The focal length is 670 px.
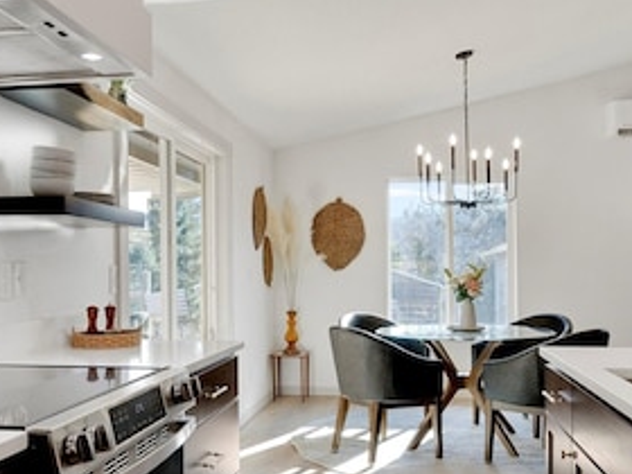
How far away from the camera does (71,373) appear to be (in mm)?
1822

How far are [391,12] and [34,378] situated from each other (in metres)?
2.73

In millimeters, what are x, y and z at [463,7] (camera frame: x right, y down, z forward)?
(824, -1269, 3861)

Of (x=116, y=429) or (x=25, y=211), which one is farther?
(x=25, y=211)

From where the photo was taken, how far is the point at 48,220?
7.66 ft

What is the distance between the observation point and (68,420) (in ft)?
4.03

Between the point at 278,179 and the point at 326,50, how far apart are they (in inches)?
102

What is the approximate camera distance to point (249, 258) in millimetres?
5436

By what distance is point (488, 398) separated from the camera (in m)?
4.06

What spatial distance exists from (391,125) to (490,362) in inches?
119

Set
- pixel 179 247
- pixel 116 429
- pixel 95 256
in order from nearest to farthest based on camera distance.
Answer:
pixel 116 429, pixel 95 256, pixel 179 247

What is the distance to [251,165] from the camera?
562 cm

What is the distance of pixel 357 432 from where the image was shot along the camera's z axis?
4.73 m

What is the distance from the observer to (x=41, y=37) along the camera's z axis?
1652 millimetres

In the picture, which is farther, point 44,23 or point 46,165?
point 46,165

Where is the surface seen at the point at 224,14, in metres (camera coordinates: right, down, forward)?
(-0.42, -1.01, 3.17)

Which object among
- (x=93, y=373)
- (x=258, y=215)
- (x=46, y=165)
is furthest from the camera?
(x=258, y=215)

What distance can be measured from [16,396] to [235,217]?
11.9 feet

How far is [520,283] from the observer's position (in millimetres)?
6102

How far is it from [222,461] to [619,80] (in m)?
5.26

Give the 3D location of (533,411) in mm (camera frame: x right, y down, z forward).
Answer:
(1262, 1020, 3854)

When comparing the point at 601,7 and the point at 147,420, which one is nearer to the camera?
the point at 147,420

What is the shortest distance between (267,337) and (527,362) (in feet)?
8.92
